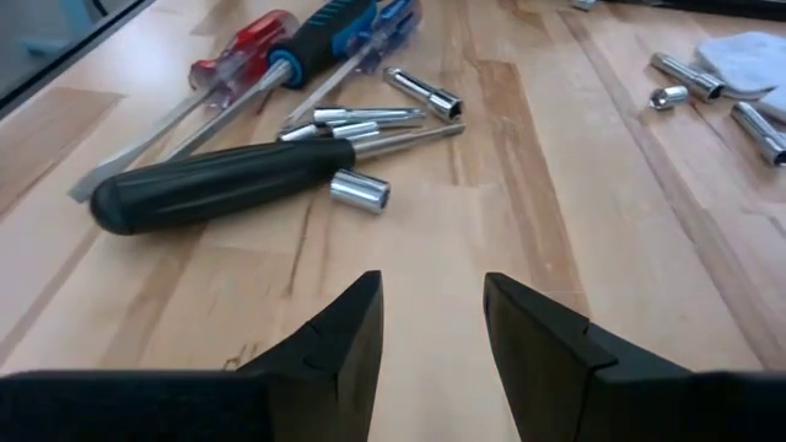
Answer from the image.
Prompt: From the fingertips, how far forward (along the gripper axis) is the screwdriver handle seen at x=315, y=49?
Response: approximately 0.193 m

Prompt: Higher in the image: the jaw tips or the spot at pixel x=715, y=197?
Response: the spot at pixel x=715, y=197

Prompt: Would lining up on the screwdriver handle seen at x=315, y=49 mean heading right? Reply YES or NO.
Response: NO

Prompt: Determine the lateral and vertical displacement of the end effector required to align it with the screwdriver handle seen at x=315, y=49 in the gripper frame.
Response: left 0.067 m; up 0.071 m

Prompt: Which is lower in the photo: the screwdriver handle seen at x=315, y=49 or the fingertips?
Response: the fingertips

